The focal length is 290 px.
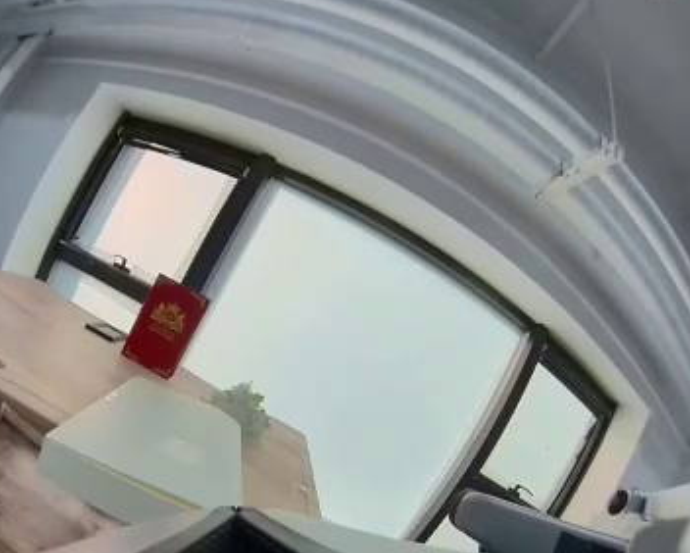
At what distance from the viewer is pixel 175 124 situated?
1.460 meters

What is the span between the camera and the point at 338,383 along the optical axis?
4.665ft

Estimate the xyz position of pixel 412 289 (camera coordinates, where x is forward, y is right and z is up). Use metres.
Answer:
(1.615, 0.346, -0.059)

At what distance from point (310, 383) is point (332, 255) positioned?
648 millimetres

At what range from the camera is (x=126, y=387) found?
14.84 inches

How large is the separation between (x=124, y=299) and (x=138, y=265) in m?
0.198

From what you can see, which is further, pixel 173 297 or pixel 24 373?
pixel 173 297

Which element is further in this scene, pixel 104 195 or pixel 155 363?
pixel 104 195

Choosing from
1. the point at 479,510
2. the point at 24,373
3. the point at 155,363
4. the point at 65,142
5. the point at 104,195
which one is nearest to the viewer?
the point at 479,510

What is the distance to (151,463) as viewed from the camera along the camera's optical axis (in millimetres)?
230

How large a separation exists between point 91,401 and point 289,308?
1.118 metres

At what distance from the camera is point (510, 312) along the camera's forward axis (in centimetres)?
170.0

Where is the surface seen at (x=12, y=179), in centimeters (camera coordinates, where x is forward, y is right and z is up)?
(95.4, -160.3, 67.7)

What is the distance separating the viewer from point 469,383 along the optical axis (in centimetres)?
157.8

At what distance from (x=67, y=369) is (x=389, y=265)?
4.773ft

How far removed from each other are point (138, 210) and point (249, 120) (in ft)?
2.534

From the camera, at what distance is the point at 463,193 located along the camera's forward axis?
1408mm

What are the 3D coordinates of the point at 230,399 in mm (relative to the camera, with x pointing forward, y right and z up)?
(694, -292, -319)

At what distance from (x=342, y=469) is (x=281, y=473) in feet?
3.098

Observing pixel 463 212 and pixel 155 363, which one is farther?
pixel 463 212

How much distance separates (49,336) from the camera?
0.470 m

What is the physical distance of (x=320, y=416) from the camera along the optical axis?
53.81 inches

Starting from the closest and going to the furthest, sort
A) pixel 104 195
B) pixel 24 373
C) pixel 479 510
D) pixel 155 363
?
pixel 479 510, pixel 24 373, pixel 155 363, pixel 104 195
